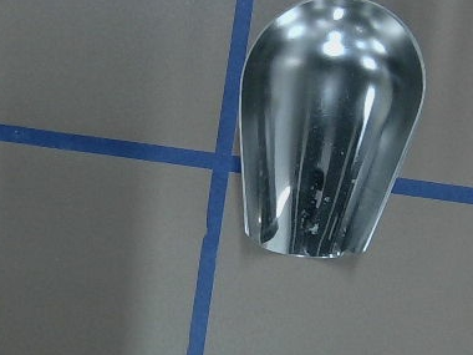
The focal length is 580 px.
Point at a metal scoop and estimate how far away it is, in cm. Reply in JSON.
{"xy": [332, 81], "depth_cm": 30.0}
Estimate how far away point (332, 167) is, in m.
0.310
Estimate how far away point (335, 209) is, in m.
0.316
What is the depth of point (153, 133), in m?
0.342
